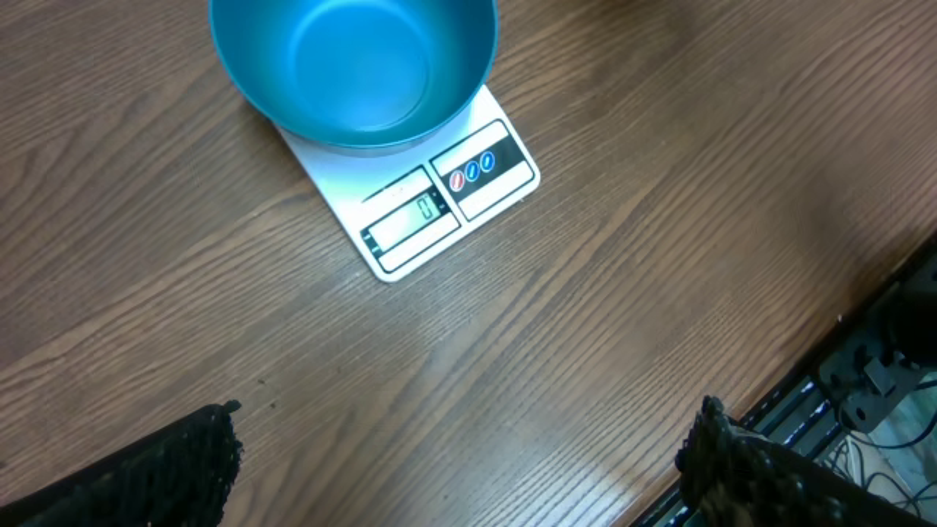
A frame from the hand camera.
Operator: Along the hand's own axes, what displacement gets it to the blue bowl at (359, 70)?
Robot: 3.2 in to the left, 1.8 in up and 11.8 in forward.
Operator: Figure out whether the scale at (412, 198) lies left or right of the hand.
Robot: Left.
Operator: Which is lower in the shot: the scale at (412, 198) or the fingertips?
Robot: The fingertips.
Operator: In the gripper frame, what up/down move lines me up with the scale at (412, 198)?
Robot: 1.6 in down.
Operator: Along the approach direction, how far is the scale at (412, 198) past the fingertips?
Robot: 10.6 in.
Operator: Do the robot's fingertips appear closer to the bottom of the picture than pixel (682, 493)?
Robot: No.
